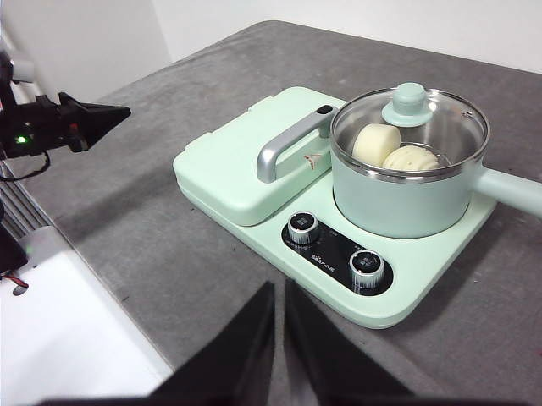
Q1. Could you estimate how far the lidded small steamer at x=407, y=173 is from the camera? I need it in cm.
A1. About 34.9 centimetres from the camera.

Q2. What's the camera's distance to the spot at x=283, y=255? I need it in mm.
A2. Roughly 413 millimetres from the viewpoint.

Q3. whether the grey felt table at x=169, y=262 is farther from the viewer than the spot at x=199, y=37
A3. No

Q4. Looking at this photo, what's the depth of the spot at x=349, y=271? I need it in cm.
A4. 38.2 centimetres or so.

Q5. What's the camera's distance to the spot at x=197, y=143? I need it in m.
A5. Roughly 0.539 metres from the viewpoint.

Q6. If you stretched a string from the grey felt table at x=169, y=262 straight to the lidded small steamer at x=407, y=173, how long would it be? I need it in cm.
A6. It comes to 31.9 centimetres.

